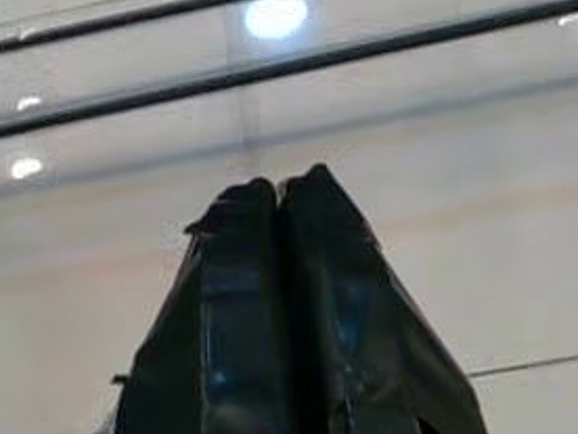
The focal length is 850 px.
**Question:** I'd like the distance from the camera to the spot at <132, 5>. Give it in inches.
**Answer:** The depth is 40.0 inches.

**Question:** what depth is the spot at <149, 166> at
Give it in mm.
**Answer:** Approximately 903 millimeters.

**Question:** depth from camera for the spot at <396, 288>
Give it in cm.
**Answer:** It's about 8.2 centimeters away.

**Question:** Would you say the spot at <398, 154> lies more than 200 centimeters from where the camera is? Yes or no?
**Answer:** no

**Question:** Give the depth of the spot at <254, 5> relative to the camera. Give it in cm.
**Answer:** Approximately 99.4 centimeters.

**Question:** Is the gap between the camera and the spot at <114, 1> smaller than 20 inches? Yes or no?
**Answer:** no

